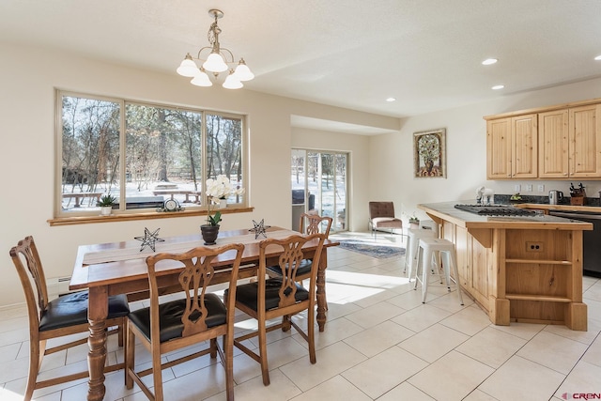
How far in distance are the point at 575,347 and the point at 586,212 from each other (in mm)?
2611

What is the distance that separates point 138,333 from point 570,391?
8.62ft

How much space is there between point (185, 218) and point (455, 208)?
3529 millimetres

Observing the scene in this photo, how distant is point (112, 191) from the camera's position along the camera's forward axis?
3.89 m

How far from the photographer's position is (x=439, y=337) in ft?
8.38

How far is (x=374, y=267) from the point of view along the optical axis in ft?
15.1

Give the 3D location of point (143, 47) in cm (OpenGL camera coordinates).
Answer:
(-164, 159, -322)

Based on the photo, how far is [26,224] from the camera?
326 cm

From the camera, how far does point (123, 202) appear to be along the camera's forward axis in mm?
3947

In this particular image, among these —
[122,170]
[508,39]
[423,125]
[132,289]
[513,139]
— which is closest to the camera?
[132,289]

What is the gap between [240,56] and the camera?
11.5 ft

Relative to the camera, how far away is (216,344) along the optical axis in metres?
2.24

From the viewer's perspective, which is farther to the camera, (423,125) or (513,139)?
(423,125)

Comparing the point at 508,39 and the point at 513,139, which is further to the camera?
the point at 513,139

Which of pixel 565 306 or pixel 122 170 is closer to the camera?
pixel 565 306

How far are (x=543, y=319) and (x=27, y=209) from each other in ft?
17.0

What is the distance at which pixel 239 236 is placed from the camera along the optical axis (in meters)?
2.96

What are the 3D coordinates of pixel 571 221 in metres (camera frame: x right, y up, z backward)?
(2.34, -0.18, -2.67)

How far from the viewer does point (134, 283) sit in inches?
71.8

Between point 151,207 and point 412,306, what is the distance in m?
3.46

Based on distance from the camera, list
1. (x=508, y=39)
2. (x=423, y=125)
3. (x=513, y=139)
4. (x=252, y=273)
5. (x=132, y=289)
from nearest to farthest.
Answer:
(x=132, y=289) → (x=252, y=273) → (x=508, y=39) → (x=513, y=139) → (x=423, y=125)

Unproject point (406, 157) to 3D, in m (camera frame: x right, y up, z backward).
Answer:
(2.37, 0.97, -6.94)

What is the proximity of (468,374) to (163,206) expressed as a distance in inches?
151
